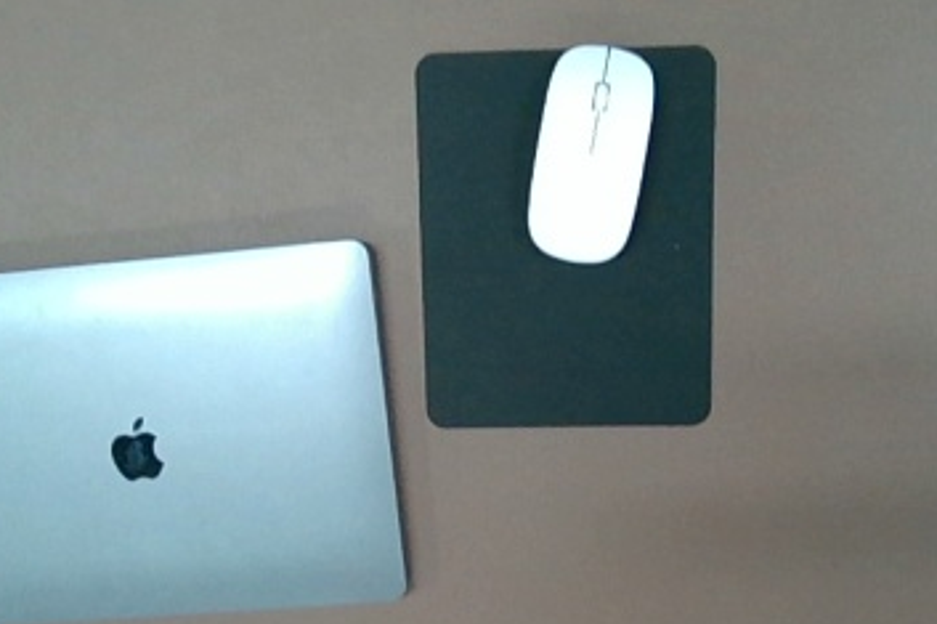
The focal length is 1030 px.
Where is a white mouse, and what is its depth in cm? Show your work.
Location: (601, 99)
Edges: (572, 262), (608, 45)
Size in the image = √((608 − 572)² + (262 − 45)²) = 220 px
Real size ≈ 11.5 cm
Distance = focal length × real size ÷ size in the image = 1030 × 11.5 ÷ 220 = 53.8 cm
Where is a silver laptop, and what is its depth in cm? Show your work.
Location: (128, 436)
Edges: (114, 265), (148, 614)
Size in the image = √((148 − 114)² + (614 − 265)²) = 351 px
Real size ≈ 21.0 cm
Distance = focal length × real size ÷ size in the image = 1030 × 21.0 ÷ 351 = 61.6 cm
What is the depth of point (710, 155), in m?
0.569
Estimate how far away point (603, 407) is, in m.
0.599
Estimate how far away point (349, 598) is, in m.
0.619
